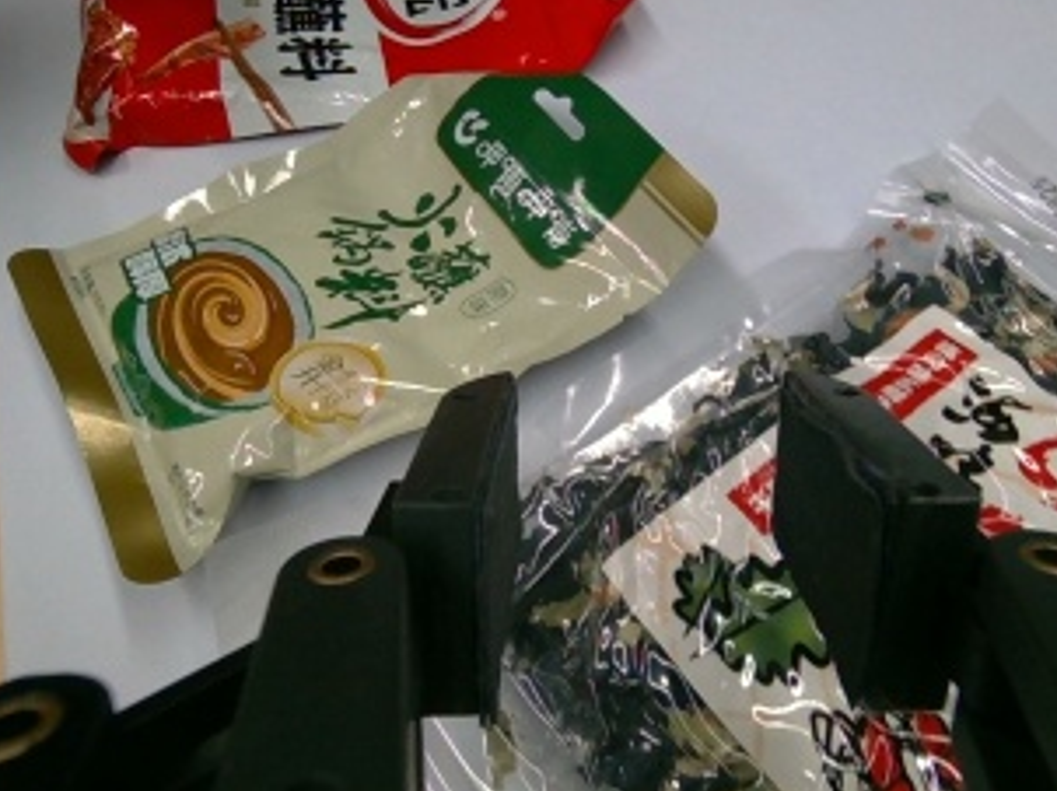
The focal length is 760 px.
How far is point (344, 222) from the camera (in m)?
0.237
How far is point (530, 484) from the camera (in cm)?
20.1
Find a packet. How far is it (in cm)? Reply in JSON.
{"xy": [418, 253], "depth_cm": 23.4}
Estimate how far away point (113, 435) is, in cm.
19.9
